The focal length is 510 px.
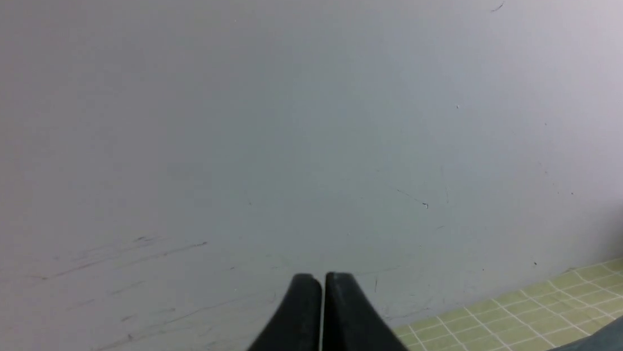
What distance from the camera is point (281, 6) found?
640 mm

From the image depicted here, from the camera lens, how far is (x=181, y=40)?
626 mm

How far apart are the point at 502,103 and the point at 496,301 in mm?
313

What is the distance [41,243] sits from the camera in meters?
0.655

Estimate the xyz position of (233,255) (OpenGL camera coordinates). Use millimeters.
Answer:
(-109, -112, -709)

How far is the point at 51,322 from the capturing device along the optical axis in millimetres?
682

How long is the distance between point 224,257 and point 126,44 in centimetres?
30.4

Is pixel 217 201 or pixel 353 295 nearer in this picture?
pixel 353 295

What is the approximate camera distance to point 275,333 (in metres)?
0.086

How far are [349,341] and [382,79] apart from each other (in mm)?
632

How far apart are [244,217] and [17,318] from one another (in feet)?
1.063

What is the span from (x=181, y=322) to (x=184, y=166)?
0.228 m

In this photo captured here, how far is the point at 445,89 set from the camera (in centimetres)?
71.1

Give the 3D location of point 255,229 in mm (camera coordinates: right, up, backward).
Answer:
(-78, -75, -706)

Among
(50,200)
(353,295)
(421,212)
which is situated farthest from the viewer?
(421,212)

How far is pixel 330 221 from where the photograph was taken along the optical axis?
2.379 ft

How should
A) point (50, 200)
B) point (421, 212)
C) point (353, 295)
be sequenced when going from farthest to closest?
1. point (421, 212)
2. point (50, 200)
3. point (353, 295)

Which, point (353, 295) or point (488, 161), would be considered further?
point (488, 161)

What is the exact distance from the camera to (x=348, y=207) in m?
0.725

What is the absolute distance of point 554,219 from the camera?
79.6 centimetres

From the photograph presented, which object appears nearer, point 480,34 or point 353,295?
point 353,295

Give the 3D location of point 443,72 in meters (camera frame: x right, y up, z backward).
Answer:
(0.182, 0.143, -0.704)

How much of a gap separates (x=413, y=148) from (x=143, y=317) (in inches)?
17.57
